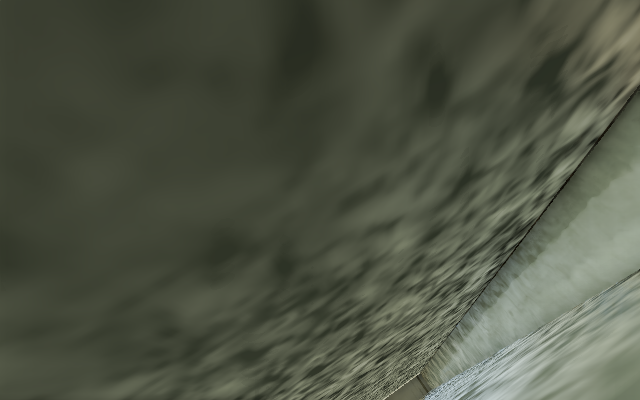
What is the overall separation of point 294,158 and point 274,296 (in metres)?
0.094

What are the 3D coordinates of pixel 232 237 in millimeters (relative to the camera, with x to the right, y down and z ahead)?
(-32, 14, 124)

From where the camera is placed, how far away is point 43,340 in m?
0.110

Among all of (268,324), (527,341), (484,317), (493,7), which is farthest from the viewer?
(484,317)

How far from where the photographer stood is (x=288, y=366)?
29.7 cm

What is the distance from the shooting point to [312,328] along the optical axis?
0.836 ft

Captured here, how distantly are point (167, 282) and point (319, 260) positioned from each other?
0.077 m

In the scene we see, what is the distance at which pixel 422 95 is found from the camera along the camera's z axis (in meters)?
0.124

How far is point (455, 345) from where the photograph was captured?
1049mm

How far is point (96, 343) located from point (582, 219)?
440 mm

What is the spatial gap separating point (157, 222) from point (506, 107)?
0.526 ft

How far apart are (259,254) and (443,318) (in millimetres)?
611

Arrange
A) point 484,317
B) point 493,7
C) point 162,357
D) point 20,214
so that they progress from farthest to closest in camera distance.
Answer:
point 484,317 → point 162,357 → point 493,7 → point 20,214

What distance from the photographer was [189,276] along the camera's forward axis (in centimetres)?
12.7

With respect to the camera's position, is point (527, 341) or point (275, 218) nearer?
point (275, 218)

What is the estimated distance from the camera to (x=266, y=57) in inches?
3.20

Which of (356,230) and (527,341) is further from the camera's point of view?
(527,341)

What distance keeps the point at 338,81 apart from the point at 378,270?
0.551 feet

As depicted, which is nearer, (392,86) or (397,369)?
(392,86)

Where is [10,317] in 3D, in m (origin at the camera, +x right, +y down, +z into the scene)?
(-0.086, 0.033, 0.096)

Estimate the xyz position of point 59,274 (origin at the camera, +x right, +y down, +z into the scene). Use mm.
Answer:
(-72, 20, 95)

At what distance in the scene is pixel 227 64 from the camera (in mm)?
77

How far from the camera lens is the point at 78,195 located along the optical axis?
81mm
